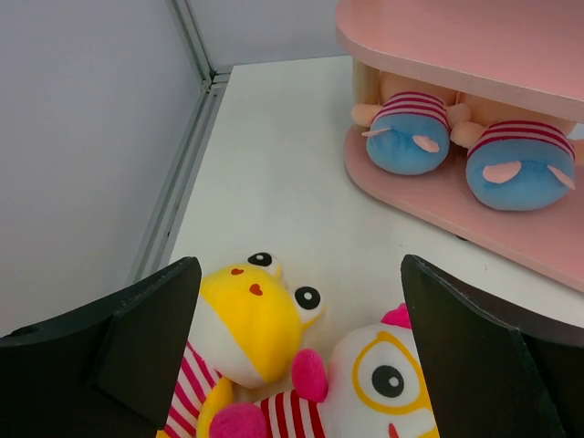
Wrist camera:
The distance from the gripper fingertips to the pink toy @ (x=371, y=396) is what? Roughly is fine. Roughly 131 millimetres.
What's the sideways correction so the jaws line up with the yellow toy @ (x=250, y=323)? Roughly is fine. Left by 37 millimetres.
how far is the yellow toy @ (x=250, y=323) in front of gripper along the direction its pointing
Roughly is fine. Roughly 35 millimetres.
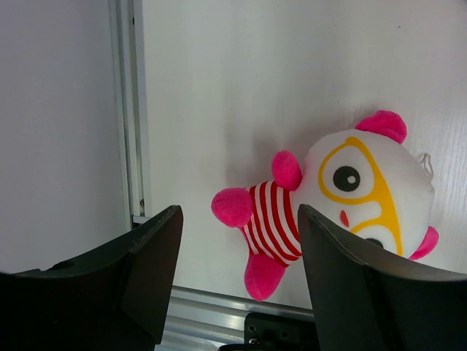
The distance from the gripper fingertips to the pink toy is what? Roughly is fine. Roughly 114 millimetres.
